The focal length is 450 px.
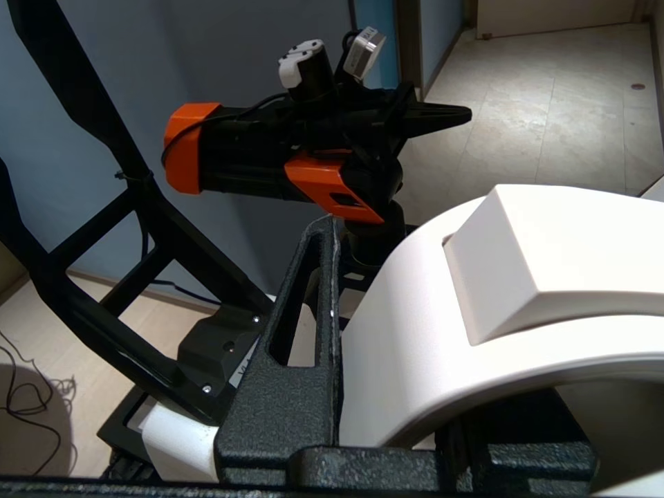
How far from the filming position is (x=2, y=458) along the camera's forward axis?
4.106 ft

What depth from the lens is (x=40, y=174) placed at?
4.240 feet

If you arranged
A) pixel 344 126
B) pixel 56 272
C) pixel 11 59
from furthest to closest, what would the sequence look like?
pixel 11 59
pixel 344 126
pixel 56 272

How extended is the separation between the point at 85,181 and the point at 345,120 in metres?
1.00

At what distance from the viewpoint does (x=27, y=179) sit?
1338mm

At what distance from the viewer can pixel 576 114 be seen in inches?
79.50

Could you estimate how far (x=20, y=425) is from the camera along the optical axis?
132.6cm

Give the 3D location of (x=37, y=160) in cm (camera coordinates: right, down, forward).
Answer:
(-80.8, -24.4, 124.5)

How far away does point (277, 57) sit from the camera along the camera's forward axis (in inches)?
41.01

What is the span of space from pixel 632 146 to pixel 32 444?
2315mm

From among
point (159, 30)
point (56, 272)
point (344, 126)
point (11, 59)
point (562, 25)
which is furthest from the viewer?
point (562, 25)

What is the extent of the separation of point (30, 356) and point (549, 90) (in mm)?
2511

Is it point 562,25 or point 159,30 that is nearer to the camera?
point 159,30

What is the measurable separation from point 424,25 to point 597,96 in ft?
2.94

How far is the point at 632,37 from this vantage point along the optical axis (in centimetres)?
253.4

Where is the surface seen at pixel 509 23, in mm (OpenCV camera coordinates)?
(1149, -1461, 2856)

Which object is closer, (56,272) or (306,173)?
(56,272)

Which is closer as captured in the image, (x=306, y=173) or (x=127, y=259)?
(x=306, y=173)

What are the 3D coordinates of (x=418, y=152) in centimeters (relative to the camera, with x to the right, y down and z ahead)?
(39.3, -44.1, 202.8)

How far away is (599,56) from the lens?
2427mm

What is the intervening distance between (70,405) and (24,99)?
0.86 metres

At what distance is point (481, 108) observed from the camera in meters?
2.24

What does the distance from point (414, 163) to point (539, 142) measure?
0.54 meters
